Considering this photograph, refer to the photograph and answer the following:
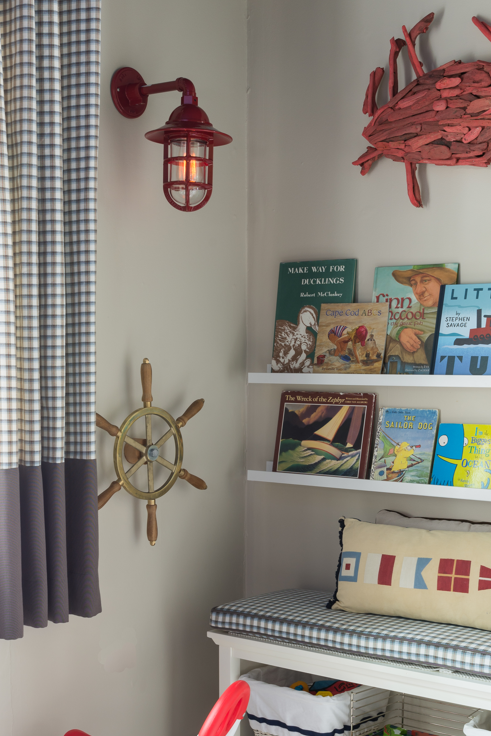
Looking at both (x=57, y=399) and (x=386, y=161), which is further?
(x=386, y=161)

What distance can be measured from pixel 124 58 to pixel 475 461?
4.89 ft

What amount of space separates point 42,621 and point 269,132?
1684mm

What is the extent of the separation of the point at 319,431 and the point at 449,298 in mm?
573

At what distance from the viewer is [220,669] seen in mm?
2696

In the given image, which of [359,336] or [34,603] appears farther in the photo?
[359,336]

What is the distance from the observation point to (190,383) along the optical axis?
2.95 metres

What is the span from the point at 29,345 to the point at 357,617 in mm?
1104

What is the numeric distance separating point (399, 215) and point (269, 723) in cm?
147

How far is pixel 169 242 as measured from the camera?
9.43 ft

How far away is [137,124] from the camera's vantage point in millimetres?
2769

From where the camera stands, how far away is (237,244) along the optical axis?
3133mm

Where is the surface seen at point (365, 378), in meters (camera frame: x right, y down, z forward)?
(0.34, 0.03, 2.73)

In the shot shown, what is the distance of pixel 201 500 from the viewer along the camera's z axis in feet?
9.86

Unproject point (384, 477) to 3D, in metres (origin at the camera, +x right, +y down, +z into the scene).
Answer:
(0.40, 0.31, 2.74)

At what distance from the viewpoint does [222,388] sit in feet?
10.1

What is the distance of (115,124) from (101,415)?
817 mm

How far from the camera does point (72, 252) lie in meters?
2.38

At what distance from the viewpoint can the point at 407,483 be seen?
2658mm

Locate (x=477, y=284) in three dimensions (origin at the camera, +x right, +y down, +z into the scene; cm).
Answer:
(64, -23, 264)

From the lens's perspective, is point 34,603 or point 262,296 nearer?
point 34,603
